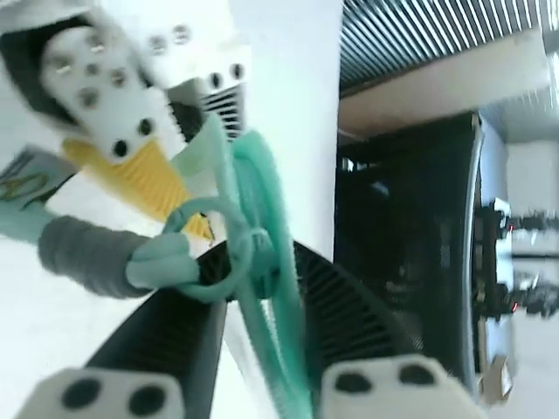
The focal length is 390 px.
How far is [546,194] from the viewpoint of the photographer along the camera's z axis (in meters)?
1.499

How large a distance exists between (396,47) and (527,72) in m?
0.301

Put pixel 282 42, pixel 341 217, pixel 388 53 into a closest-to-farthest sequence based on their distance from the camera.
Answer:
pixel 282 42
pixel 341 217
pixel 388 53

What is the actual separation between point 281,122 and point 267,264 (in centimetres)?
42.7

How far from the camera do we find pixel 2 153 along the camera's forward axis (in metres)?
0.269

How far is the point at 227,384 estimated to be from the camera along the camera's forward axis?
0.410 m

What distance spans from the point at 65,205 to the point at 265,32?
334 mm

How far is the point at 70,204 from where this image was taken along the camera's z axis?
0.993 feet

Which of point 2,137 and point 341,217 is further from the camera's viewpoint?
point 341,217

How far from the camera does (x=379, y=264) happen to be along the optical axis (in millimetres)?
661

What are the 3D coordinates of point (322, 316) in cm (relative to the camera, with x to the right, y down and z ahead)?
(0.8, 2.7, 9.8)

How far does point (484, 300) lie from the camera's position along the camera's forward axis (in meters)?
1.048

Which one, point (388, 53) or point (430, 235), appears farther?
point (388, 53)

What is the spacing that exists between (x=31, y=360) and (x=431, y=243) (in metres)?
0.500

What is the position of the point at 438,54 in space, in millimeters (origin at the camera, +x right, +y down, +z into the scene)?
(364, -381, 971)

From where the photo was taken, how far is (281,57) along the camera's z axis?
528mm

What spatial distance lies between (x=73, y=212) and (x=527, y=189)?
165.1cm

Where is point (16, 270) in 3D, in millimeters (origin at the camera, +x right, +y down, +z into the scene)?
(-188, 42, 271)

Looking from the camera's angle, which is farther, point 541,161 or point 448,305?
point 541,161

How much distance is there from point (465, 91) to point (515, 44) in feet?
0.456

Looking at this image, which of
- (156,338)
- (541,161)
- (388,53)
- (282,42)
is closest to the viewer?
(156,338)

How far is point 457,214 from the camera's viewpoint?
1.817 ft

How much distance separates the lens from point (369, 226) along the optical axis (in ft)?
2.315
